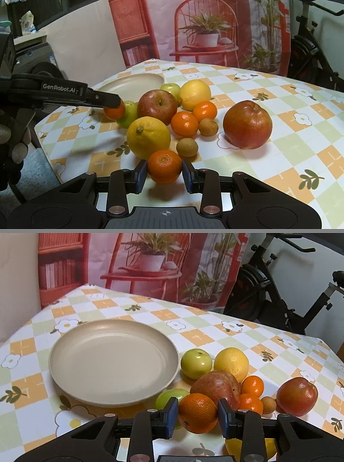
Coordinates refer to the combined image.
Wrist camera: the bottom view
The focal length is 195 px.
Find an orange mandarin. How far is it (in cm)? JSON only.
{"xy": [198, 413], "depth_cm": 14.9}
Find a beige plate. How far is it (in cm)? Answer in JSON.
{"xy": [71, 378], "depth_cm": 22.1}
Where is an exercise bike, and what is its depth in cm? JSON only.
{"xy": [269, 284], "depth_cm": 126.4}
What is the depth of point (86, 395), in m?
0.21
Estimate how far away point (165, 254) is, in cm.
85.9
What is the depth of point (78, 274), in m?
0.63
